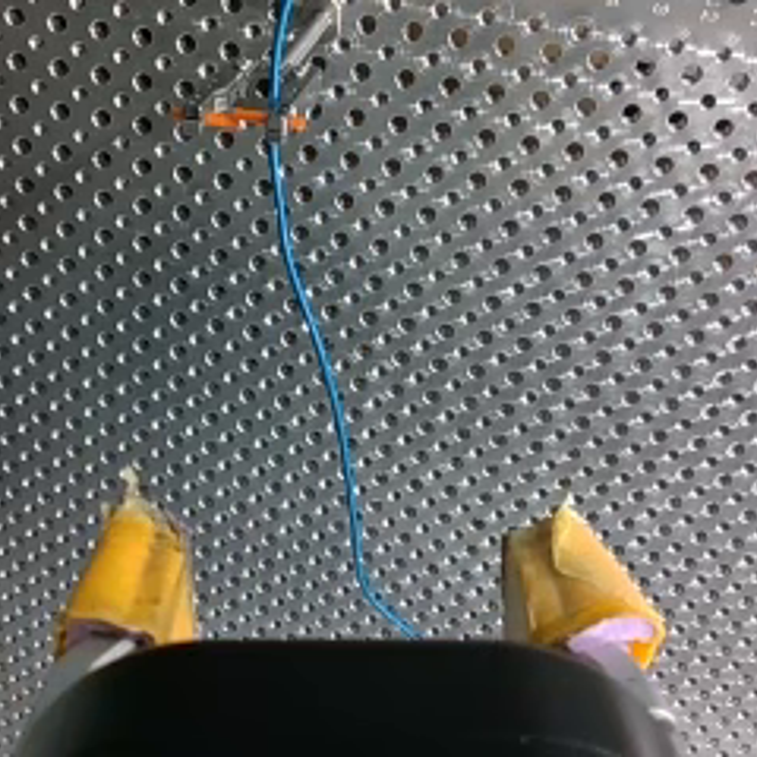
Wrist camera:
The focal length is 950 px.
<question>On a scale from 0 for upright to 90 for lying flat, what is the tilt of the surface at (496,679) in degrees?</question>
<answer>7</answer>
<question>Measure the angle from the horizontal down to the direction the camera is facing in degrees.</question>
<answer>59</answer>
